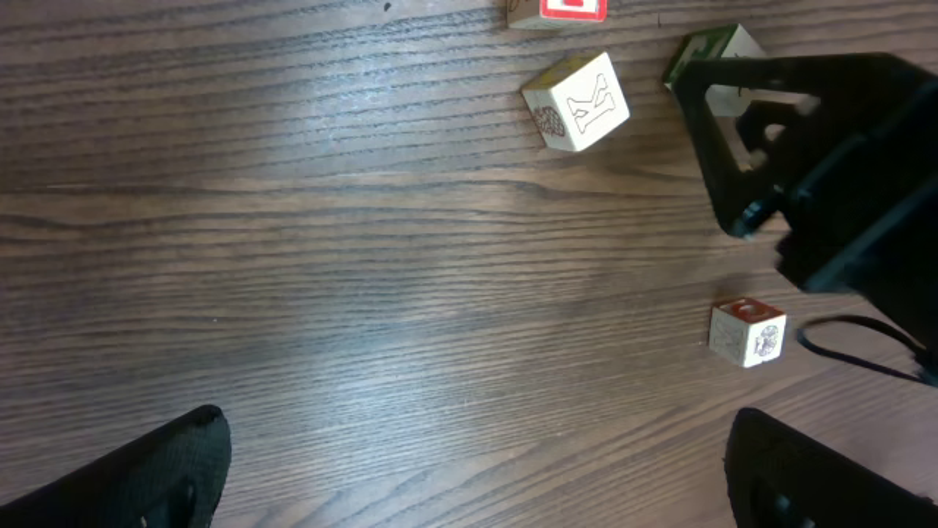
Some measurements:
Operator: To centre the pale block at x=721, y=43 in a zoomed-in view, which direction should the image itself be dragged, right or left?
A: left B: right
Robot: A: left
Operator: To slide the small cube at x=575, y=97 toward the pale block at x=721, y=43, which way should I push it, left or right, from the camera's view?
A: left B: right
Robot: B: right
